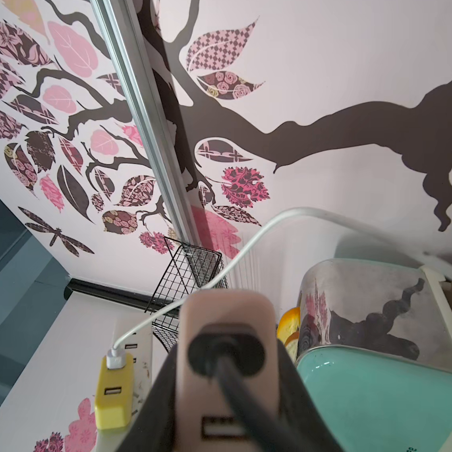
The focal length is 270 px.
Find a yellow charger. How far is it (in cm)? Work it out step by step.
Pixel: (113, 403)
Edge pixels: (96, 389), (132, 392)
Apparent size = √((132 - 96)² + (392 - 389)²) = 36 px
True size ≈ 2.9 cm
Depth = focal length × true size / apparent size = 270 × 2.9 / 36 = 21.8 cm
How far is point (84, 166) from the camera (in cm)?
51.6
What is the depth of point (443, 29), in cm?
23.3
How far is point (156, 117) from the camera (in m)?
0.357
